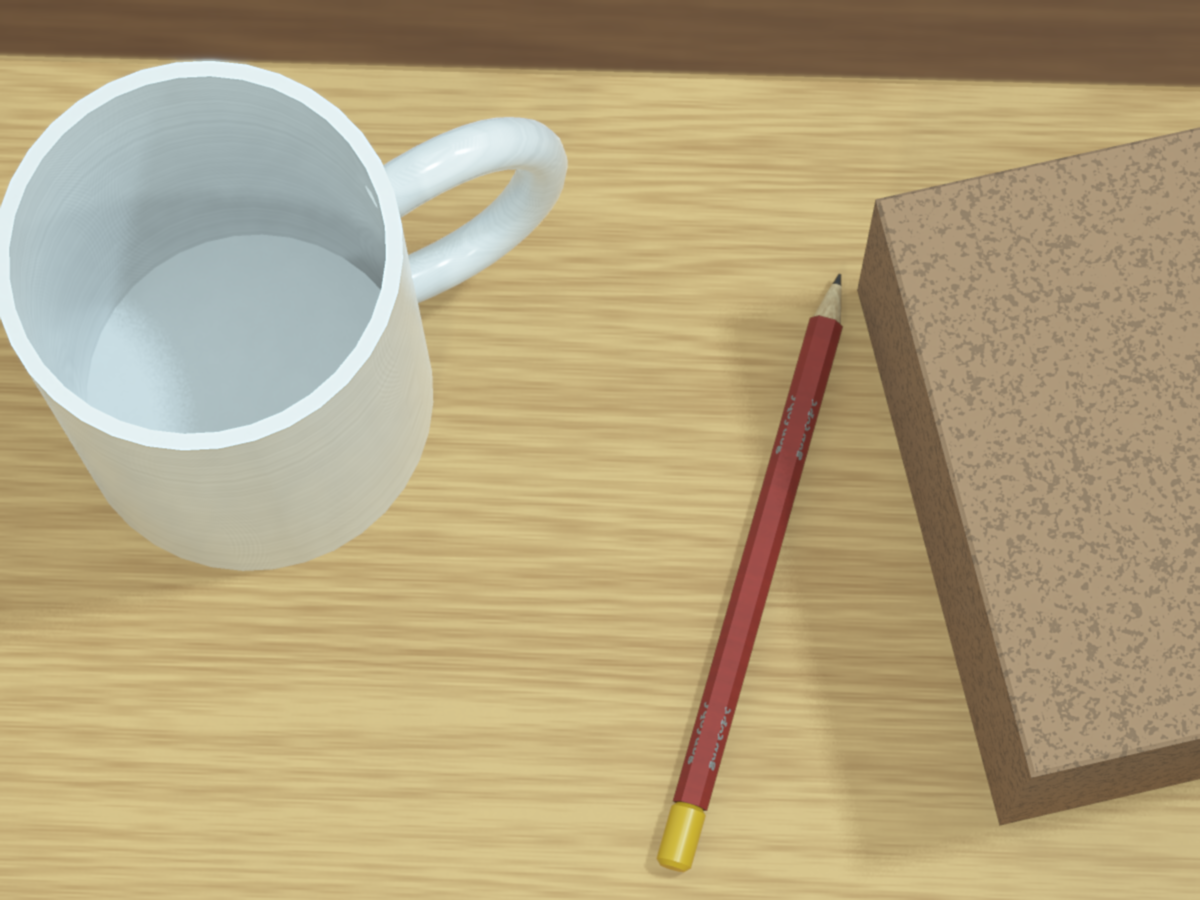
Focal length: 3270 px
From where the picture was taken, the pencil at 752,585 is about 659 mm away.
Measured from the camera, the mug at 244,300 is 679 mm away.
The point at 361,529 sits 667 mm from the camera.
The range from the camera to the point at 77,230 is 633 mm.
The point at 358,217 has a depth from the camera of 641 mm.
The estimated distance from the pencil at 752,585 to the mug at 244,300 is 121 mm.
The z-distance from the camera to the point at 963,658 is 648 mm.
